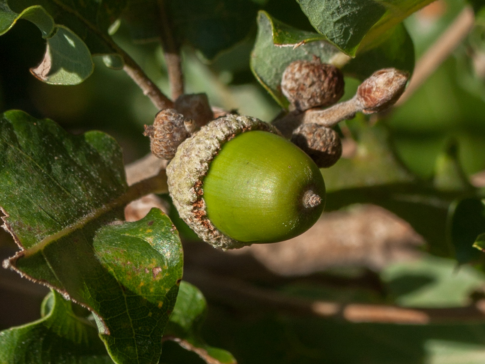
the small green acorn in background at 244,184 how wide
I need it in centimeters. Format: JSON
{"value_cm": 1.6}
